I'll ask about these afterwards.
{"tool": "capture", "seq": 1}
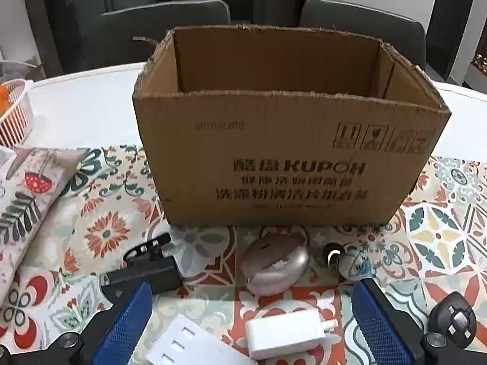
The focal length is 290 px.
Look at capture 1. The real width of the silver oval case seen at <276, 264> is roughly 5.7 centimetres.
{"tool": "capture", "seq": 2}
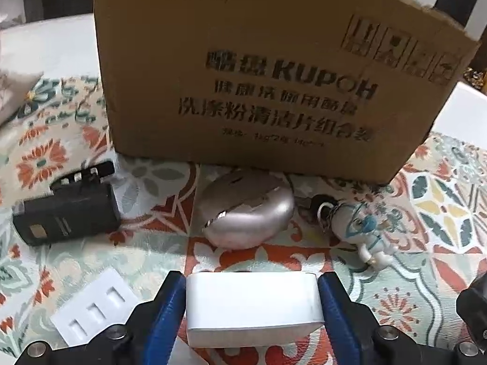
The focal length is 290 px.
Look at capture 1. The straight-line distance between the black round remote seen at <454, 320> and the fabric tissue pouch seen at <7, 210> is 44.9 centimetres.
